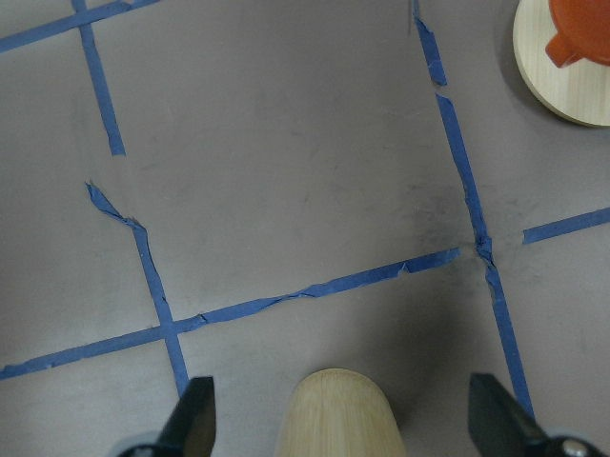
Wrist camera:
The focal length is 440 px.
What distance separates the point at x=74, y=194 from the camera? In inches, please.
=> 12.9
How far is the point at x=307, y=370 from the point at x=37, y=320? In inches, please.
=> 8.1
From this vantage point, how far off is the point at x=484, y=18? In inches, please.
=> 12.2
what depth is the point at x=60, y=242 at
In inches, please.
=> 12.9
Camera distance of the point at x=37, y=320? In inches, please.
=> 13.0
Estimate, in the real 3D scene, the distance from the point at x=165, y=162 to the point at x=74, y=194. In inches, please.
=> 2.9
